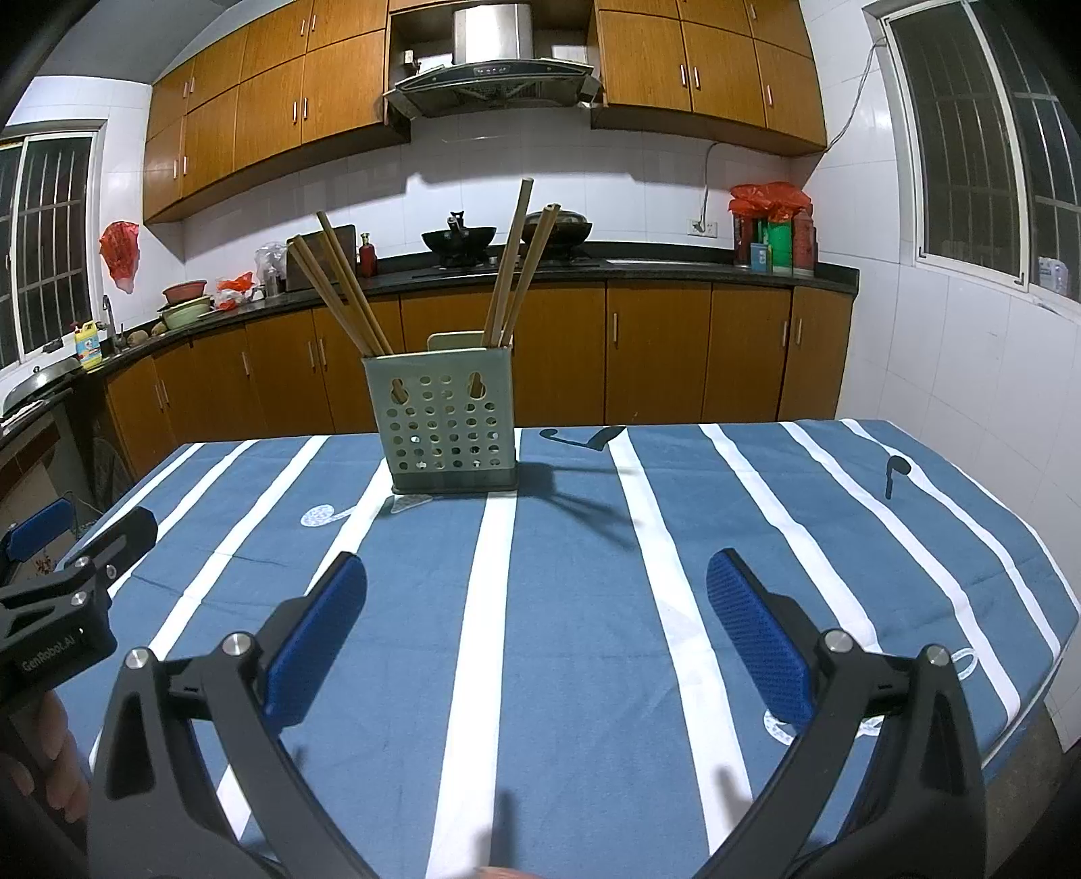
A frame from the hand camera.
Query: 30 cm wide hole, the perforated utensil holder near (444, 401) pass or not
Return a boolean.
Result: True
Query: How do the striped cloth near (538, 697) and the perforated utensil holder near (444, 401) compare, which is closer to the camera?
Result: The striped cloth.
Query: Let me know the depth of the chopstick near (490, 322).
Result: 32.3 cm.
